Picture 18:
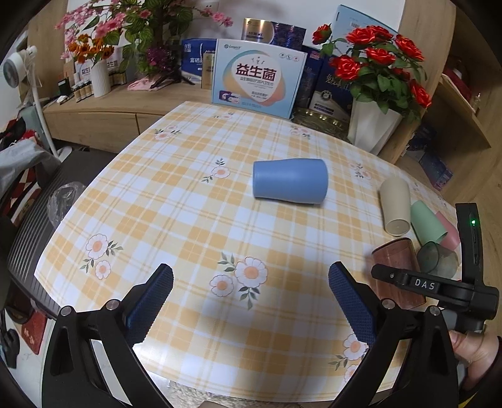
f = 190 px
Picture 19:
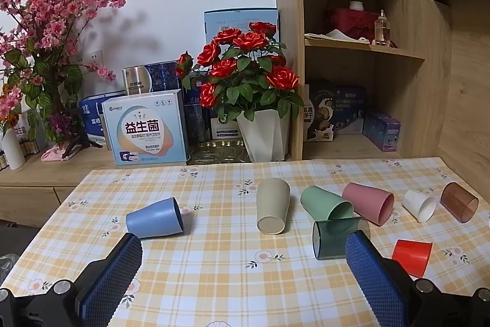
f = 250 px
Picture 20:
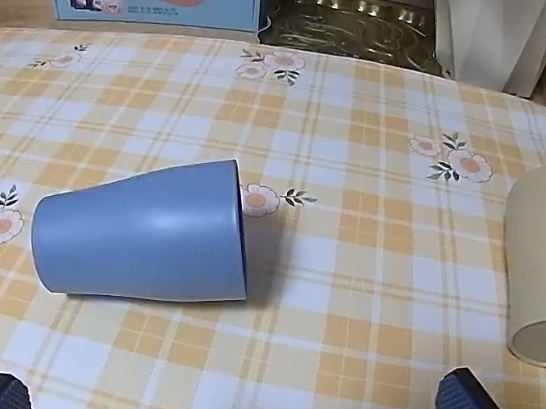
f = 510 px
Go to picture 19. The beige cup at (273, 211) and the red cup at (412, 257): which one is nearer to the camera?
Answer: That would be the red cup.
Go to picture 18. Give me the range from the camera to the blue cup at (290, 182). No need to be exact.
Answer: The blue cup at (290, 182) sits about 10 in away.
